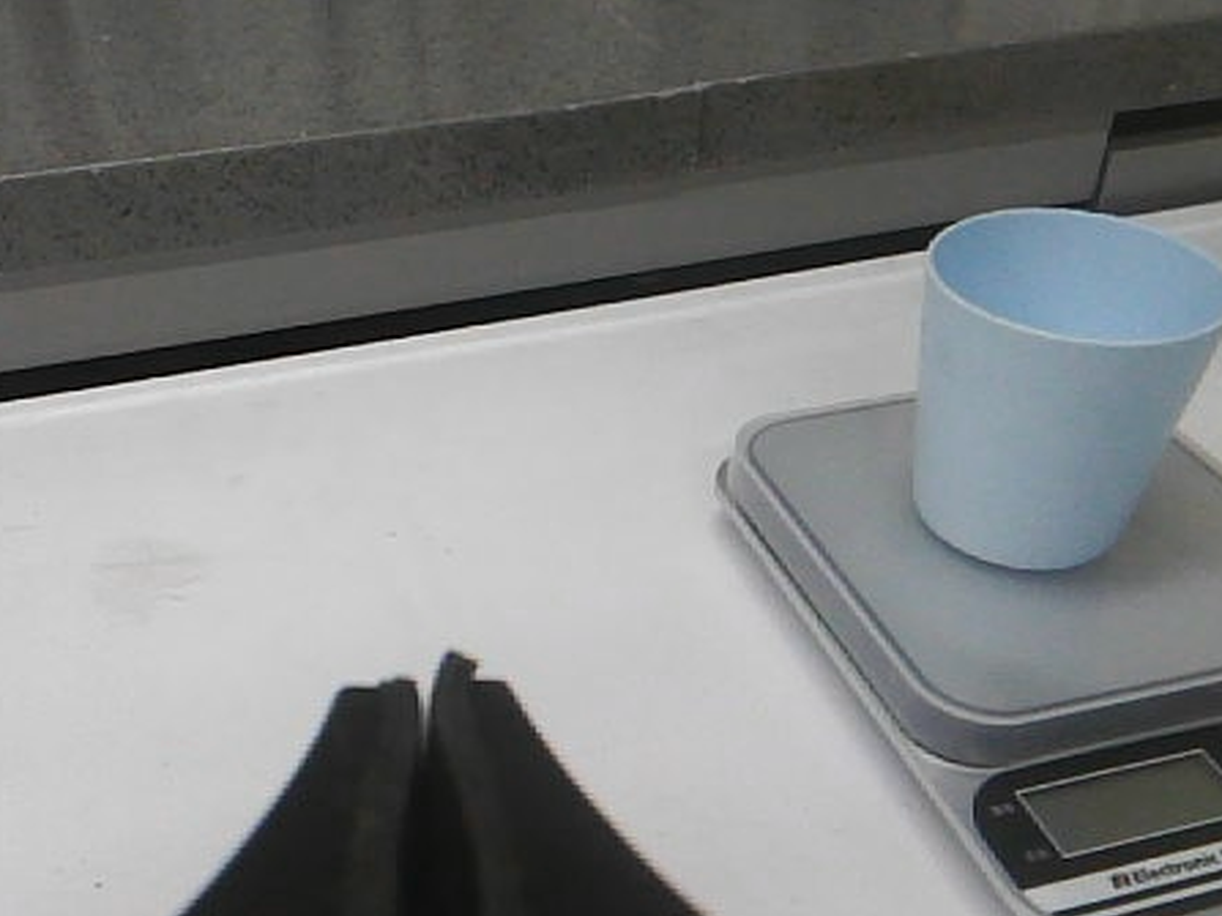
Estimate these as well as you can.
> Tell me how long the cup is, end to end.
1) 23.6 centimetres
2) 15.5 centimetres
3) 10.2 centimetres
3
